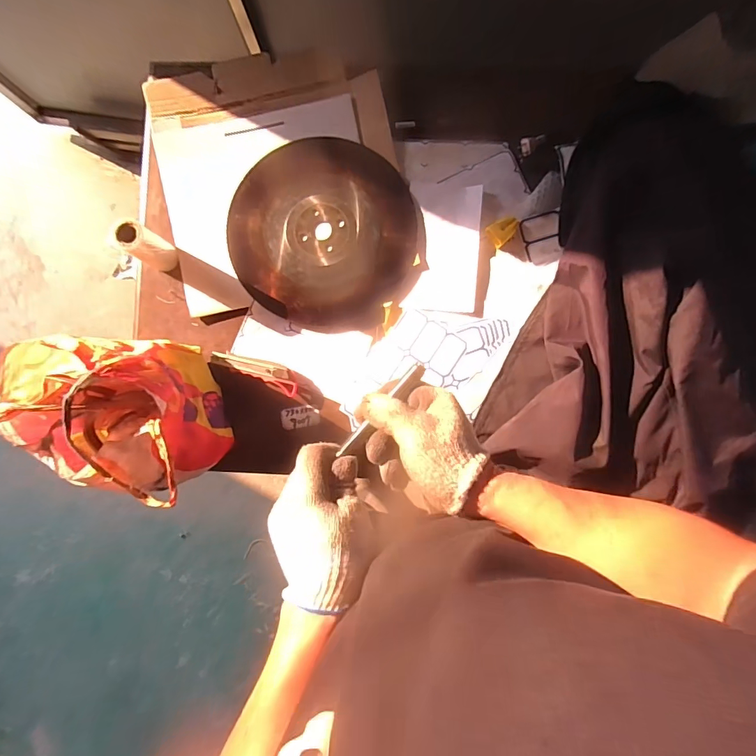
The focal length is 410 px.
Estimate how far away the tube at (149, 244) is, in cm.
63.3
